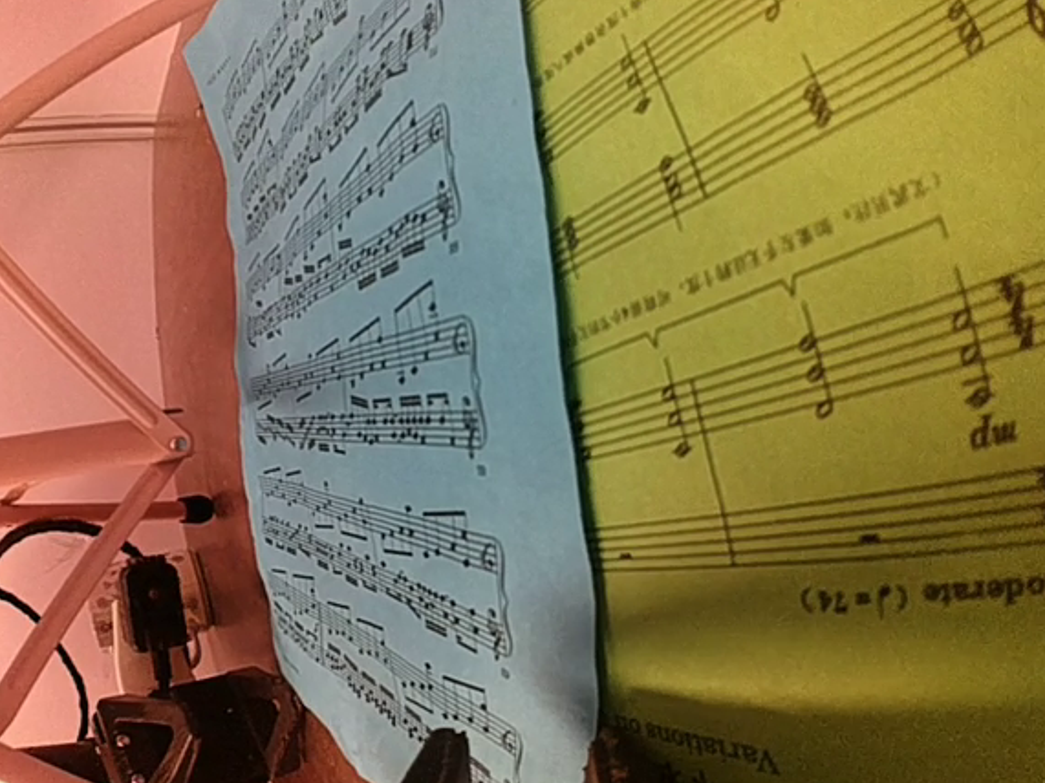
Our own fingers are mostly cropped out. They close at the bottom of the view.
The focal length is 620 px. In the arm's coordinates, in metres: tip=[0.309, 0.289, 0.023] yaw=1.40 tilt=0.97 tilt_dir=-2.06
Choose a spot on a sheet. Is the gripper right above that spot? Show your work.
Sheet: at (412, 480)
Spot straight below the gripper: (567, 736)
Offset right in the picture ≈ -0.049 m
Offset up in the picture ≈ 0.036 m
Picture right, in the arm's axes = (cos(yaw), sin(yaw)) = (cos(1.40), sin(1.40)) = (0.170, 0.985)
Picture up, in the arm's axes = (-sin(yaw), cos(yaw)) = (-0.985, 0.170)
Move = offset right × picture right + offset up × picture up = -0.049 × (0.170, 0.985) + 0.036 × (-0.985, 0.170) = (-0.044, -0.042) m
Goal = tip + move = (0.309, 0.289) + (-0.044, -0.042) = (0.265, 0.247) m
Length of the move = √((-0.044)² + (-0.042)²) = 0.061 m
Lined up (within 0.02 m)? 0.061 ≥ 0.02, so no
